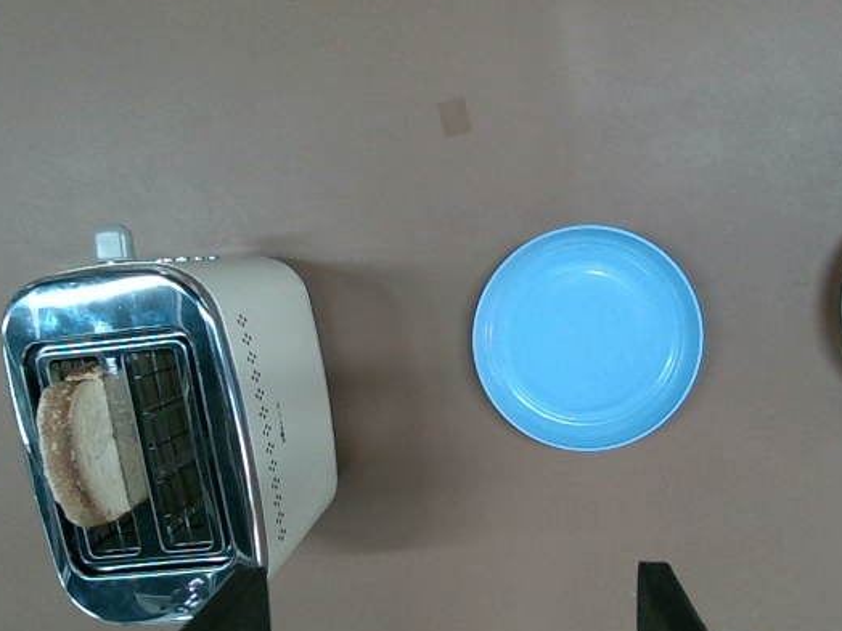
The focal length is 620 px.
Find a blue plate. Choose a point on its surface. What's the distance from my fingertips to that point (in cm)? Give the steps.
Where the fingertips would meet: pixel (457, 576), depth ≈ 16.4 cm
Blue plate: pixel (590, 318), depth ≈ 55.3 cm
Ahead = object depth − fingertip depth = 55.3 − 16.4 = 38.9 cm
Right of the fingertips ≈ 9.3 cm
Down from the fingertips ≈ -8.2 cm
Straight-line distance = √(ahead² + right² + down²) = √(38.9² + 9.3² + (-8.2)²) = 40.8 cm
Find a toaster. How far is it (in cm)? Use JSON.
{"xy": [211, 342], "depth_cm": 39.6}
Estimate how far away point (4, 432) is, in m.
0.611
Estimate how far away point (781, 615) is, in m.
0.597
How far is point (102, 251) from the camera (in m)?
0.442
